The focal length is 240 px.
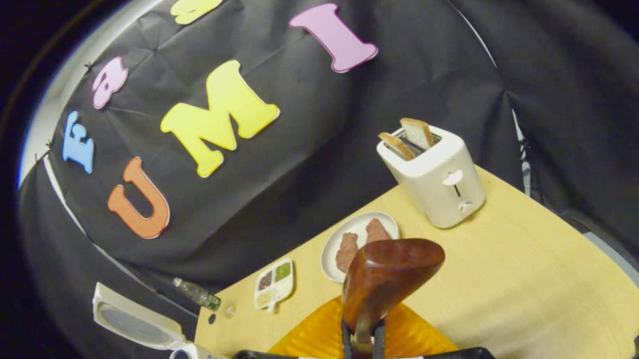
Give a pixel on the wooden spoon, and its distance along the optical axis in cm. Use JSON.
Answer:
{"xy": [386, 276], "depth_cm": 6.4}

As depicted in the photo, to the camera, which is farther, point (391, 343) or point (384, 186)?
point (384, 186)

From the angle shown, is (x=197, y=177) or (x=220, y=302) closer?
(x=220, y=302)

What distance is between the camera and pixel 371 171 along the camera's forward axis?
0.734m

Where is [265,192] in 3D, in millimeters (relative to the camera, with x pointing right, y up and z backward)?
(-178, -45, -736)

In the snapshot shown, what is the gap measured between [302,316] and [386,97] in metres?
0.715

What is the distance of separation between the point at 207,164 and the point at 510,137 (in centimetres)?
112.9

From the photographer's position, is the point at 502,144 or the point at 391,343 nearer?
the point at 391,343

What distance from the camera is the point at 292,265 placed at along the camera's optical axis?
587 mm

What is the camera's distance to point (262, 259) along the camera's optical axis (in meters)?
0.812

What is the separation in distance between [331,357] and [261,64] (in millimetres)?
768

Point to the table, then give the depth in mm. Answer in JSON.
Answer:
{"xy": [540, 287], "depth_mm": 163}

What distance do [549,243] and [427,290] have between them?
0.736 ft

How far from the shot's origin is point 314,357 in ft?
0.213

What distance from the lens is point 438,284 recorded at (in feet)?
0.963

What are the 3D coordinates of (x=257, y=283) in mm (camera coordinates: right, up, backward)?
(-199, -347, -614)

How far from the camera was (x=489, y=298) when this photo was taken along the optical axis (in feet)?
0.699

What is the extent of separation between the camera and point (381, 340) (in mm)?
72

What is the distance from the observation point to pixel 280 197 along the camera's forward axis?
0.744 m
